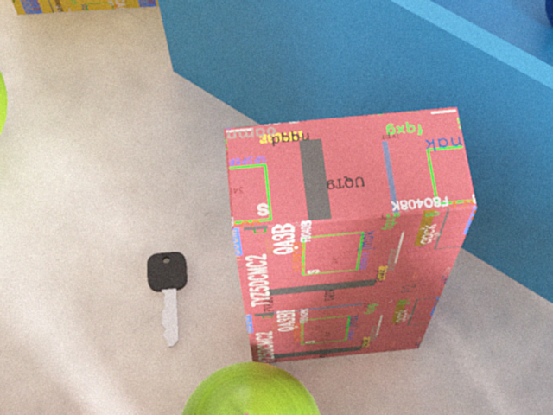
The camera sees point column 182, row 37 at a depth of 52.0 cm.
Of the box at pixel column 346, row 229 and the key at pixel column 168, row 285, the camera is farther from the key.
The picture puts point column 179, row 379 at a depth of 48.7 cm.
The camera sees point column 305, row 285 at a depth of 38.8 cm.
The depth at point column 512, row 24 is 57.0 cm.
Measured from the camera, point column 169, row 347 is 49.3 cm away.
